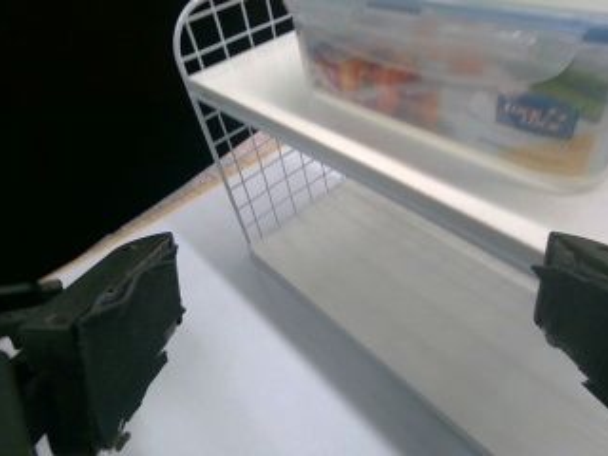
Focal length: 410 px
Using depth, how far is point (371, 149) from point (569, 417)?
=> 227 mm.
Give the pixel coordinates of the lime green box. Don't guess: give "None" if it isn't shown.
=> None
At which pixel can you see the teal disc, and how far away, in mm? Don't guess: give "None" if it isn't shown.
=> None
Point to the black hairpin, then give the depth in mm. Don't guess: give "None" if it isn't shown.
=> None
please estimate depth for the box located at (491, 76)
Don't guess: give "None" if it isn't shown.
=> 156 mm.
